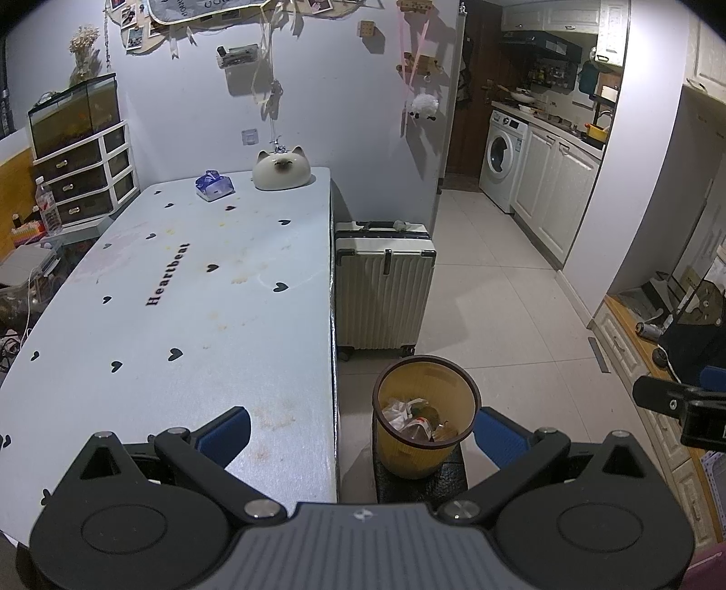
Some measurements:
**Question:** How far is the heart-print table at (182, 317) from where the picture was taken? Use a full sentence.
**Answer:** The scene depth at the heart-print table at (182, 317) is 53.5 cm.

**Question:** What's the camera's distance to the yellow trash bin at (424, 447)? Use a full sentence.
**Answer:** The yellow trash bin at (424, 447) has a depth from the camera of 65.1 cm.

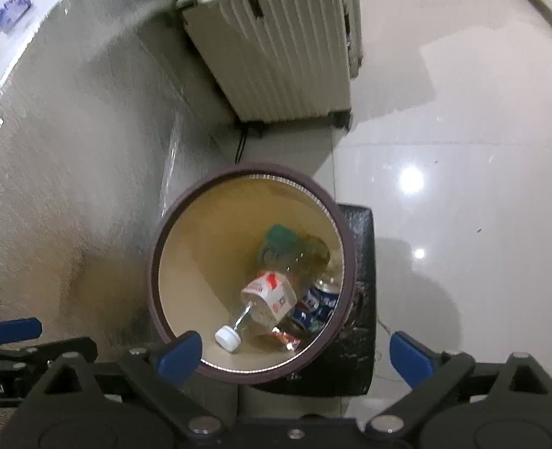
**Question:** How far is the glossy pale tiled floor at (479, 177) from where the picture was taken? Use a full sentence.
**Answer:** The scene depth at the glossy pale tiled floor at (479, 177) is 76.6 cm.

**Question:** What's the camera's distance to the spot at pixel (66, 59)? Use a full sentence.
**Answer:** The spot at pixel (66, 59) has a depth from the camera of 29.9 cm.

